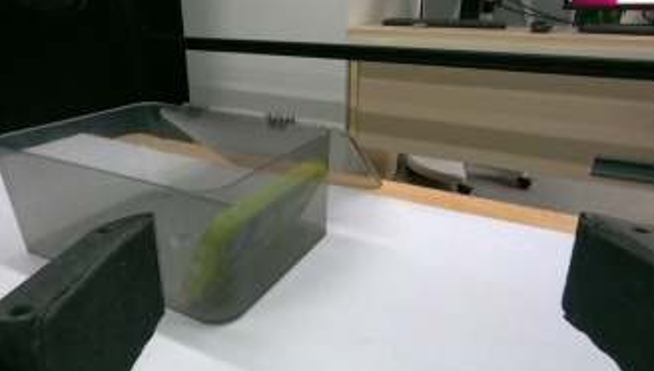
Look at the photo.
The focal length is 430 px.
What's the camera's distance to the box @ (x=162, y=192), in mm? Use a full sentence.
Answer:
In camera coordinates, the box @ (x=162, y=192) has a depth of 258 mm.
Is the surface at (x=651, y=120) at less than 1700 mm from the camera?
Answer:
Yes
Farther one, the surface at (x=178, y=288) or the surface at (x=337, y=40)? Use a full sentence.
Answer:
Of the surface at (x=178, y=288) and the surface at (x=337, y=40), the camera is farther from the surface at (x=337, y=40).
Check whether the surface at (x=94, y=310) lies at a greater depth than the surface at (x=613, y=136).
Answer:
No
